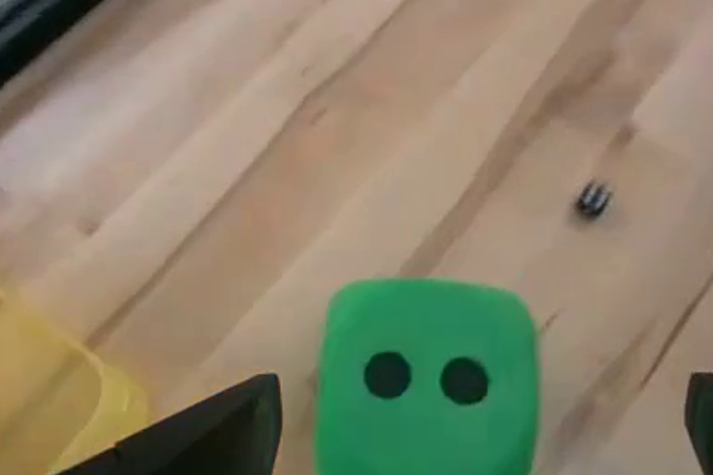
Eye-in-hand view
For the fingertips to be even with the bright green die, the arm must advance 79 mm.
In the gripper's camera frame, the direction toward the bright green die is down.
The left-right offset of the bright green die with respect to the end effector is 13 mm to the left.
